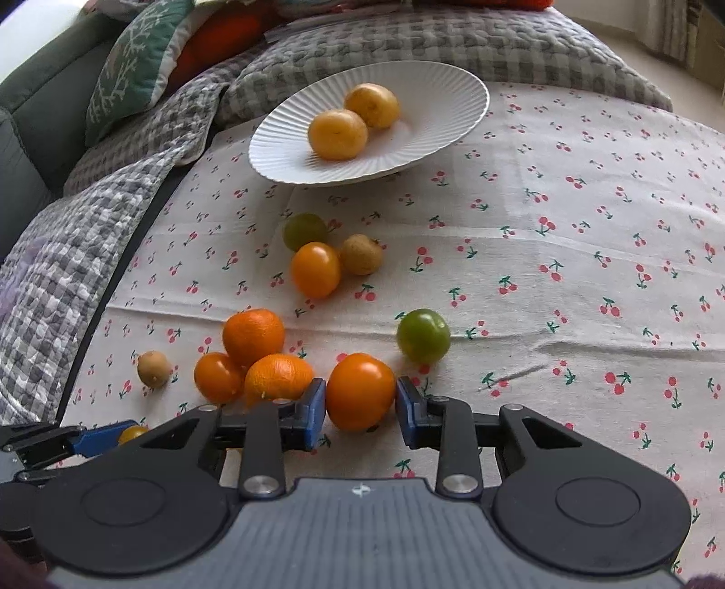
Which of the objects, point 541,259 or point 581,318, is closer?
point 581,318

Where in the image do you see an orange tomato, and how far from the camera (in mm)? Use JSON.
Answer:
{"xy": [360, 391], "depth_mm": 129}

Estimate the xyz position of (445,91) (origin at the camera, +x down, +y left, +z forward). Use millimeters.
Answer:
(-195, -76, 252)

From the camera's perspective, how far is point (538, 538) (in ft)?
0.13

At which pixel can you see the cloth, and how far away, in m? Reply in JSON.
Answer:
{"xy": [567, 227], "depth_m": 0.188}

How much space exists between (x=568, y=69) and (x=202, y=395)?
45.9 cm

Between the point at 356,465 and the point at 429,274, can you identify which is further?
the point at 429,274

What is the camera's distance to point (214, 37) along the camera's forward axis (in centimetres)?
41.7

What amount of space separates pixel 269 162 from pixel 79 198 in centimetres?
35.5

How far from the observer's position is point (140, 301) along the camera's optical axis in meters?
0.27

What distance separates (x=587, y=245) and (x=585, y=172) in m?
0.08

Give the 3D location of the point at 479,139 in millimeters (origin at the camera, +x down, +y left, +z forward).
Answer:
(-144, -102, 250)

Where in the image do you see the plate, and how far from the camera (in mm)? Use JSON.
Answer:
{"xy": [458, 98], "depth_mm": 237}

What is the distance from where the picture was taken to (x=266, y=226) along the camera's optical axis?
26.4 cm

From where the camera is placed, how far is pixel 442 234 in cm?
21.1

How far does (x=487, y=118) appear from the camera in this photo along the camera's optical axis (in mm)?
261

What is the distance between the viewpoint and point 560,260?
6.98 inches

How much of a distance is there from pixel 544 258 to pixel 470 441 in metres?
0.15

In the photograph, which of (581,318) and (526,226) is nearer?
(581,318)

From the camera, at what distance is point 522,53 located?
260 mm
